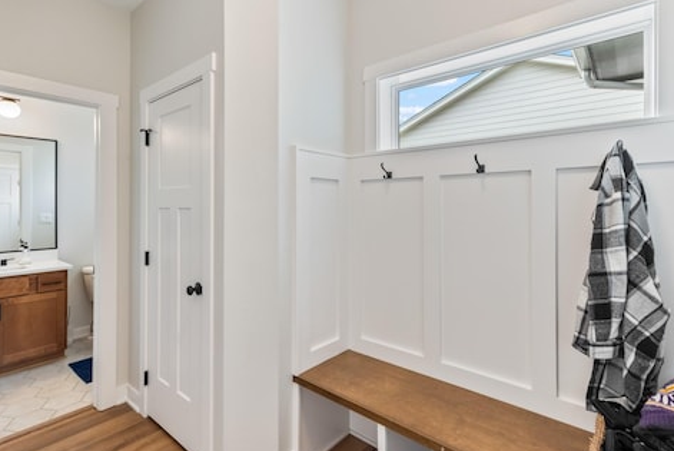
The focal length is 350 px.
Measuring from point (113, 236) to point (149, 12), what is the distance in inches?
58.4

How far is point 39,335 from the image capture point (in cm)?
301

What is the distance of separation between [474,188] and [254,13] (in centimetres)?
133

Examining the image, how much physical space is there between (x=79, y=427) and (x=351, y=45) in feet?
9.27

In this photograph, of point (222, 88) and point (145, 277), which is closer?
point (222, 88)

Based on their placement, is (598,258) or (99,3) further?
(99,3)

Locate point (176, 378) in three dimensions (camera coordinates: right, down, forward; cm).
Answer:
(-91, 87, 206)

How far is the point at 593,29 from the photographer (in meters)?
1.35

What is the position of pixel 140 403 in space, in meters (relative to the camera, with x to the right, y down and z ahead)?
(-1.27, 1.15, 2.36)

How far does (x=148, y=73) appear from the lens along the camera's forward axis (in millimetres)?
2268

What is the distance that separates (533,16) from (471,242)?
983mm

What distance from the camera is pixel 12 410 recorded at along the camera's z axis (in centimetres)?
241

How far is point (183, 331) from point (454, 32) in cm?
210

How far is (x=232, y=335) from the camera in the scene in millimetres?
1685

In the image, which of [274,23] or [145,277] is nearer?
[274,23]

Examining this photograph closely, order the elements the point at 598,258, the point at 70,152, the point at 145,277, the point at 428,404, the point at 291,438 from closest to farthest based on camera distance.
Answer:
the point at 598,258, the point at 428,404, the point at 291,438, the point at 145,277, the point at 70,152

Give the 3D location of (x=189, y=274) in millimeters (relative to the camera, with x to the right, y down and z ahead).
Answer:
(-795, 260, 1935)

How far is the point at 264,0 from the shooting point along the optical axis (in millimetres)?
1669

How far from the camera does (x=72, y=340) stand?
3577 mm

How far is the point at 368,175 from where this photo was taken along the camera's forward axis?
1.95m

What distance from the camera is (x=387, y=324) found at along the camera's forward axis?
1913 millimetres

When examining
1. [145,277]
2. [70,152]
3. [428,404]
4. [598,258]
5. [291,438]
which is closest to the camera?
[598,258]

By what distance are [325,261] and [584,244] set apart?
118 centimetres
